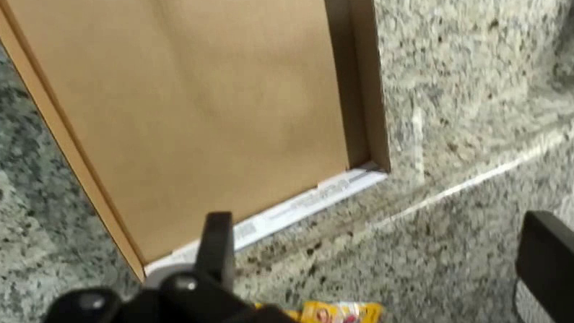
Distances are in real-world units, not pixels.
Measure how far the spot at (171, 140) and the spot at (201, 118) are from each other.
About 3.9 centimetres.
For this image, determine the depth of the spot at (391, 74).
I'd estimate 63.4 centimetres.
What's the depth to the spot at (171, 140)?
Maybe 55.3 centimetres.
Quick one: depth of the spot at (201, 118)?
Approximately 55.7 centimetres.
How much extra distance from the camera does the spot at (424, 274) have compared with the spot at (37, 36)?
It's 21.1 centimetres deeper.
I want to know how far the spot at (424, 274) is from the spot at (361, 15).
Estimated: 32.9 centimetres.
dist the spot at (227, 170) to the spot at (391, 74)?
I get 22.5 centimetres.
I'm checking: the spot at (361, 15) further than 30 centimetres from the camera? Write 1 for yes and 0 for no.
1
